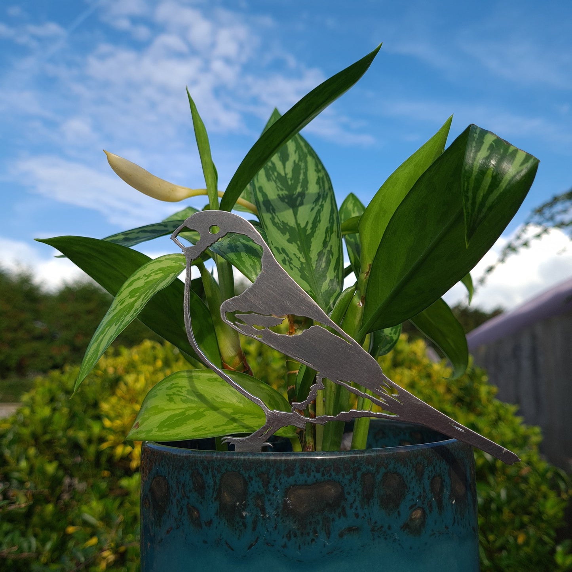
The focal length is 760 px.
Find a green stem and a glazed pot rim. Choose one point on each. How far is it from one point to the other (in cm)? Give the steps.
Green stem: at (335, 388), depth ≈ 35.8 cm
Glazed pot rim: at (306, 454), depth ≈ 30.0 cm
Offset across the image ≈ 2.4 cm
Depth offset = 35.8 - 30.0 = 5.8 cm
Total distance = √(offset across the image² + depth offset²) = √(2.4² + 5.8²) = 6.3 cm
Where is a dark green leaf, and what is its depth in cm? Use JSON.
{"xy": [436, 236], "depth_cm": 30.6}
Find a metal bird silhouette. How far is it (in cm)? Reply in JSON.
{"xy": [308, 345], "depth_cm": 31.3}
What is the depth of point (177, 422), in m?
0.328
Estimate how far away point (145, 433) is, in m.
0.323
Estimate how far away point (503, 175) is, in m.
0.277
